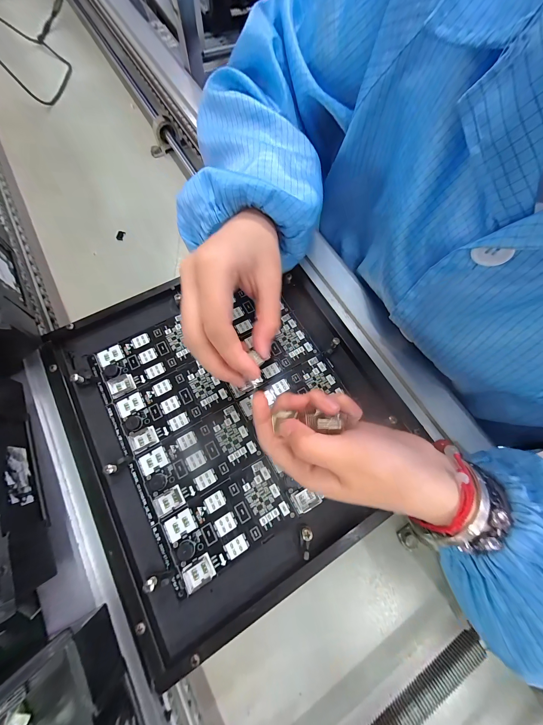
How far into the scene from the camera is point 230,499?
0.207 metres

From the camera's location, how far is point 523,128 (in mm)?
110

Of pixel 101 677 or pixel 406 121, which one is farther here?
pixel 406 121

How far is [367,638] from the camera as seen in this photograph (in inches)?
10.40

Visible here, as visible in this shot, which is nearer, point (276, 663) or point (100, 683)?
point (100, 683)

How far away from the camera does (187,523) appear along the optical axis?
20.0cm

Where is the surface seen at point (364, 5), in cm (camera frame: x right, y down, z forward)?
(6.6, -25.0, 17.2)

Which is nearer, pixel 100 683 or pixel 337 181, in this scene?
pixel 100 683

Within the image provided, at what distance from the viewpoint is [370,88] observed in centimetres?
18.2

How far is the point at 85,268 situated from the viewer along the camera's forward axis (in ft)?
1.324

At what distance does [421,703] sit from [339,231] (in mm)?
473

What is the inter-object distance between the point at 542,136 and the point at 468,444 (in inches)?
8.31

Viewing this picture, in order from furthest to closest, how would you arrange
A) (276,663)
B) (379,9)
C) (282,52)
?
(276,663)
(282,52)
(379,9)

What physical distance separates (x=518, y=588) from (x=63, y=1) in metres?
1.420

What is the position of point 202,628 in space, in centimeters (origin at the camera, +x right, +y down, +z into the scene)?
(-5.1, 19.5, 18.0)

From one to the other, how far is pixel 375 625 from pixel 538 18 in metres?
0.457

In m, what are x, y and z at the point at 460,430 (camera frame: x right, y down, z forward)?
(0.173, 0.062, 0.225)

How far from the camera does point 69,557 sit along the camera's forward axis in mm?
184

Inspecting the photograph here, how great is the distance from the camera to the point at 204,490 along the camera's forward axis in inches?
8.20

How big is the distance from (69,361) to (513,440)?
442mm

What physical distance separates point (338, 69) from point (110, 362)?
1.065 ft

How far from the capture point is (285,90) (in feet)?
0.720

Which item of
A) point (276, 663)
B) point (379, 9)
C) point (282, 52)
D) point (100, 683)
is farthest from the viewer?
point (276, 663)
